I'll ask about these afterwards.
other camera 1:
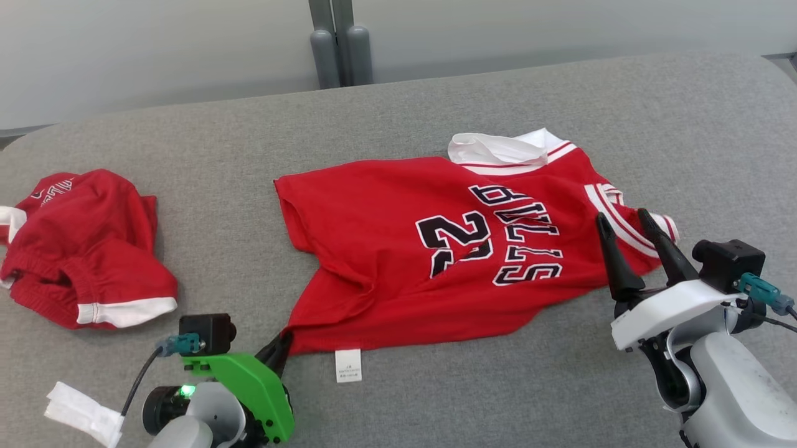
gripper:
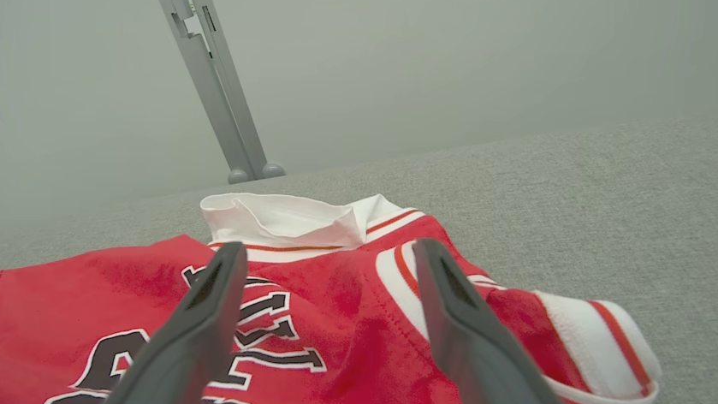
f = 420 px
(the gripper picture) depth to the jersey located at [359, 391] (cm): 19
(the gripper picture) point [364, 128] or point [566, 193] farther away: point [364, 128]
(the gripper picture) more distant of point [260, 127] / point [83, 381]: point [260, 127]
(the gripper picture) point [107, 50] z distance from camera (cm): 64
